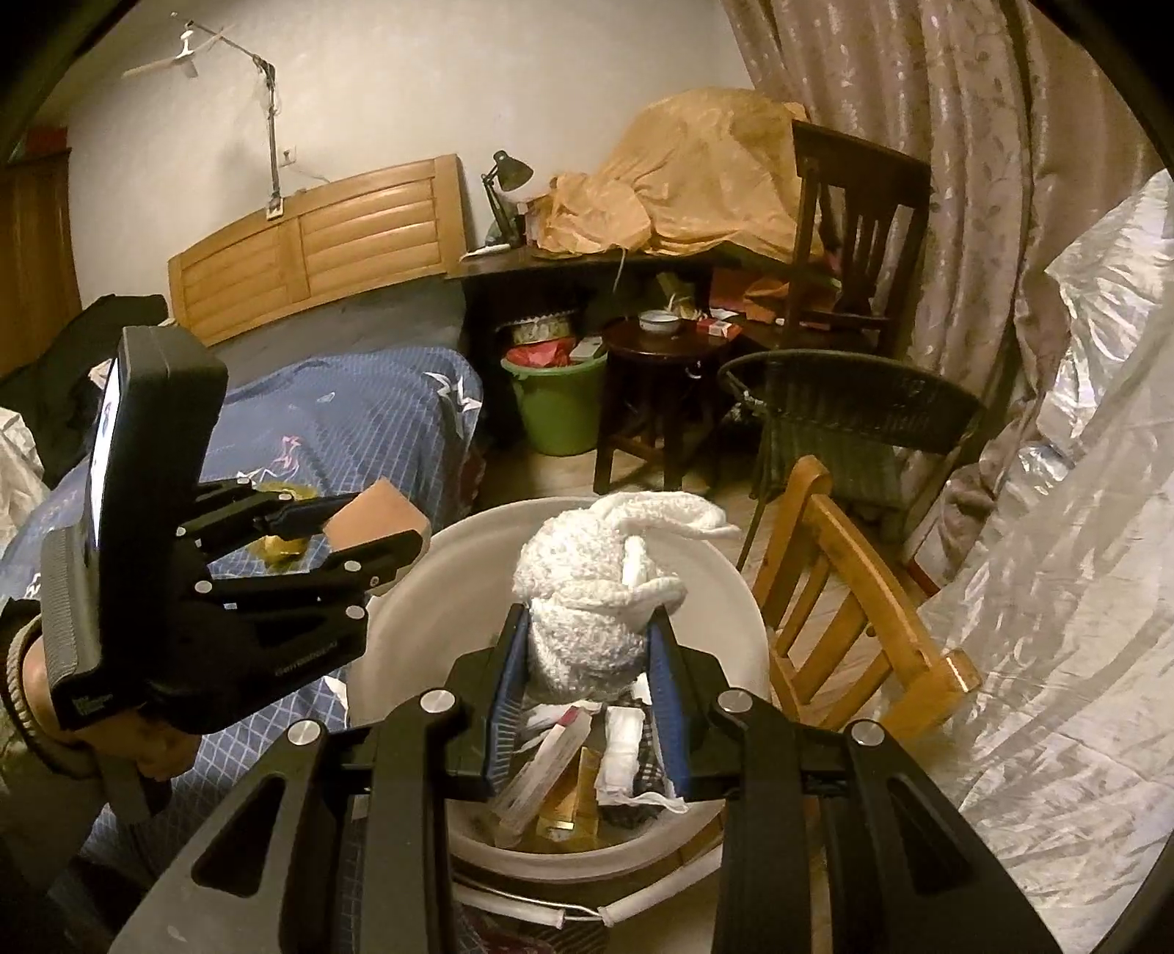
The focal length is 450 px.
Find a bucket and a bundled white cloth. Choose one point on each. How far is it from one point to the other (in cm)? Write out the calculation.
Bucket: at (560, 402), depth ≈ 128.2 cm
Bundled white cloth: at (588, 581), depth ≈ 11.5 cm
Gap in the image plane ≈ 31.6 cm
Depth gap = 128.2 - 11.5 = 116.7 cm
Distance = √(gap in the image plane² + depth gap²) = √(31.6² + 116.7²) = 120.9 cm
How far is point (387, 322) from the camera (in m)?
1.130
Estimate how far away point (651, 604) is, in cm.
11.5
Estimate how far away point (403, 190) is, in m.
1.401
